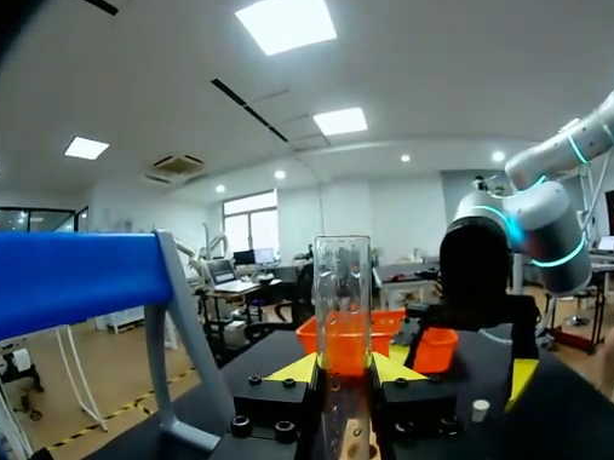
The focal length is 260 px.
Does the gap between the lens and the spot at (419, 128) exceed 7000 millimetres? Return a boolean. false
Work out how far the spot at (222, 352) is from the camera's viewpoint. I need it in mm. 2129
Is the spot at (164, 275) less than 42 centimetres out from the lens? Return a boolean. true
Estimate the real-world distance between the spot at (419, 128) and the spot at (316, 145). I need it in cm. 159.7
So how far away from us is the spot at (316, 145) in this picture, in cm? 393.8
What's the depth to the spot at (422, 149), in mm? 3809
